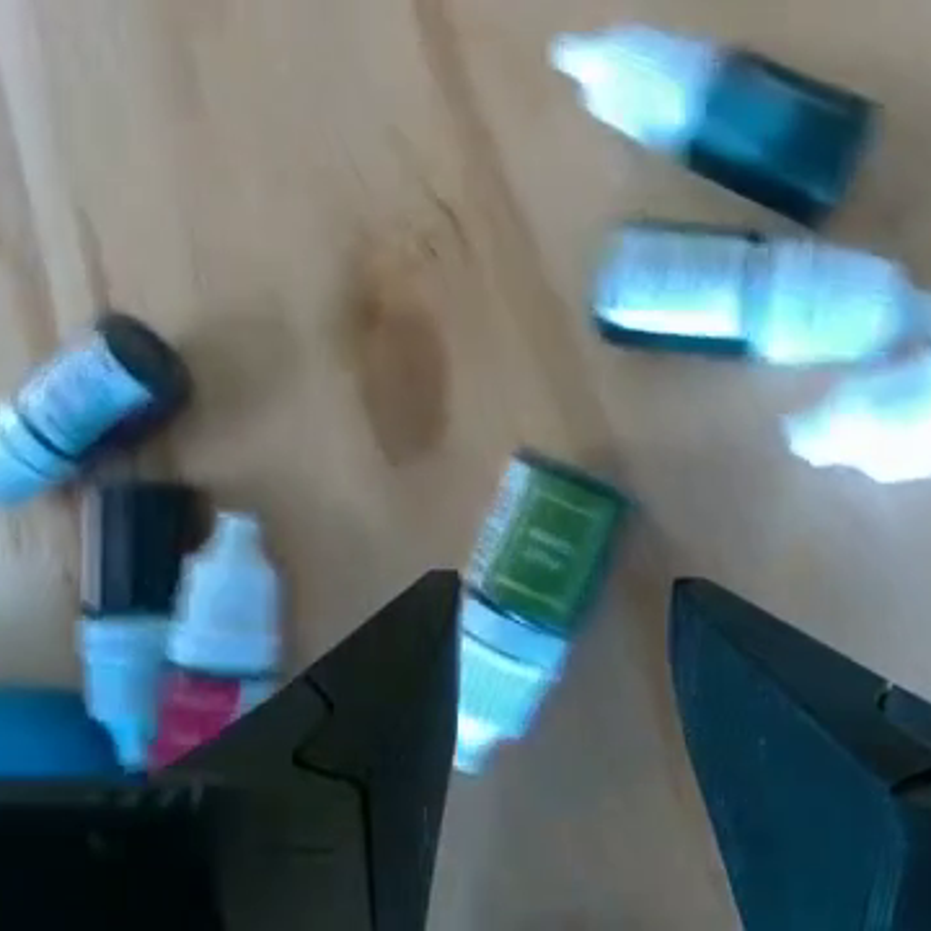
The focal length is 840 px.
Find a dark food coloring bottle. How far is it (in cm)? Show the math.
Location: (112, 389)
Endpoints: (28, 378), (92, 456)
Span in pixels = sqrt((92 - 28)**2 + (456 - 378)**2) = 101 px
True span ~ 1.7 cm
Distance from the camera = focal length * true span / span in pixels = 840 * 1.7 / 101 = 14.1 cm
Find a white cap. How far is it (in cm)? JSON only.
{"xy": [645, 68], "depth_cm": 12.3}
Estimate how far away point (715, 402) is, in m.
0.131
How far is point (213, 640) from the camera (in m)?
0.135
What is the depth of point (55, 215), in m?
0.171
